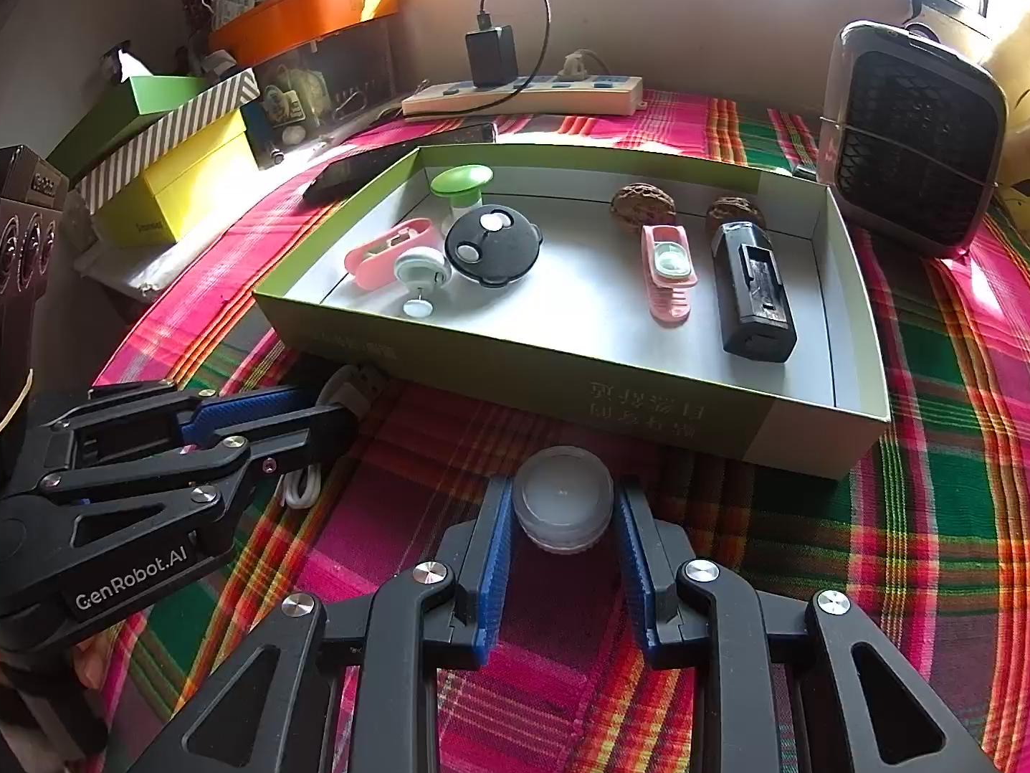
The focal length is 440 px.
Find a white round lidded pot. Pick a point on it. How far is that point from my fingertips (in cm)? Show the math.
Where the fingertips would meet: at (562, 498), depth ≈ 12.9 cm
White round lidded pot: at (564, 503), depth ≈ 11.1 cm
Forward = object depth - fingertip depth = 11.1 - 12.9 = -1.8 cm
Right of the fingertips ≈ 0.0 cm
Down from the fingertips ≈ -0.4 cm
Straight-line distance = √(forward² + right² + down²) = √((-1.8)² + 0.0² + (-0.4)²) = 1.8 cm
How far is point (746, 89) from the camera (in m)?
0.411
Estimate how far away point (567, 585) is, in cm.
11.4
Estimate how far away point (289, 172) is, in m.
0.384
